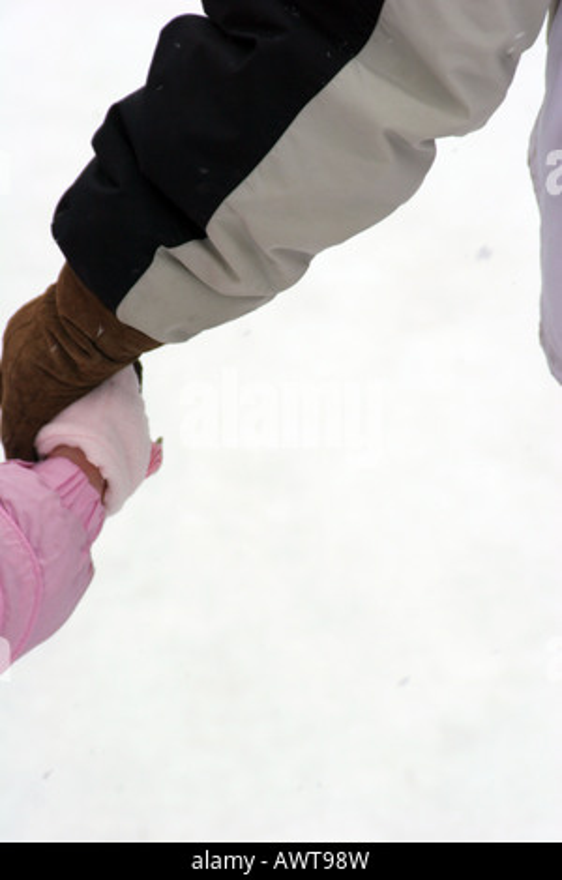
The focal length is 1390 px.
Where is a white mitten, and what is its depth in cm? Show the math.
Position in the image: (109, 437)
Opposite edges: (90, 394), (132, 493)
Size in pixels = √((132 - 90)² + (493 - 394)²) = 108 px
Physical size ≈ 8.5 cm
Distance from the camera = focal length × physical size / size in pixels = 1390 × 8.5 / 108 = 109.4 cm
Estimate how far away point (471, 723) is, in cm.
140.1
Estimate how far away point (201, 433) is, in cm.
153.5
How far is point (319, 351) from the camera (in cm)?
157.3
